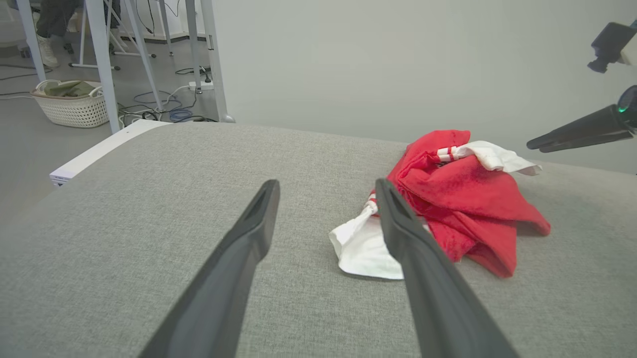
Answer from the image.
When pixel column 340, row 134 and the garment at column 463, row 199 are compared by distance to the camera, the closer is the garment at column 463, row 199.
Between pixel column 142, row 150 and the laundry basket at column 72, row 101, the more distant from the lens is the laundry basket at column 72, row 101.
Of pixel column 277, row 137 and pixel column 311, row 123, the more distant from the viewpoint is pixel column 311, row 123.
